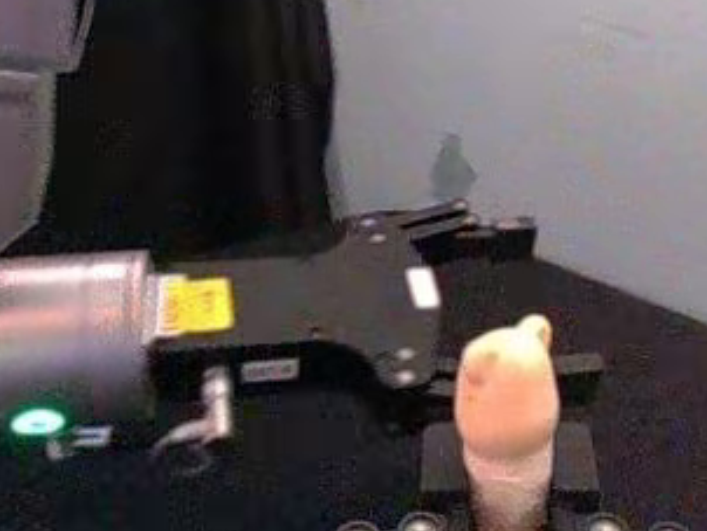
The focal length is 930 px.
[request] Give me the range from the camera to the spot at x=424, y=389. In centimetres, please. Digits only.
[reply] 30.1
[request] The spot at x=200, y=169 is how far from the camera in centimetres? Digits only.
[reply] 96.9
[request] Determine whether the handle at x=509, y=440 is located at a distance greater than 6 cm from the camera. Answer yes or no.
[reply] yes
